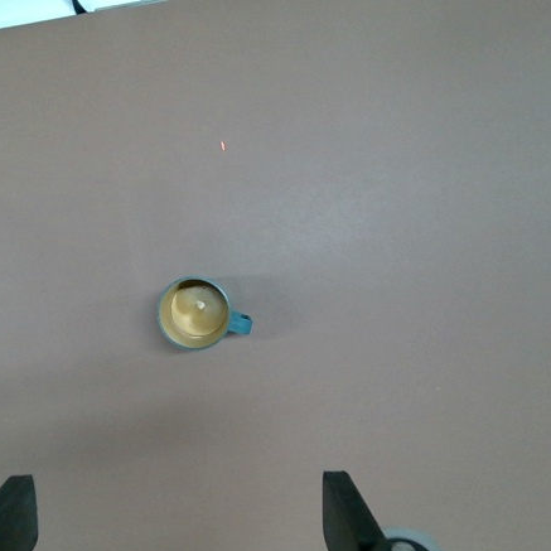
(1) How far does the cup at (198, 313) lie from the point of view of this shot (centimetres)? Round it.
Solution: 62 cm
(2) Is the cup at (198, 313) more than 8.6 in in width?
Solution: nope
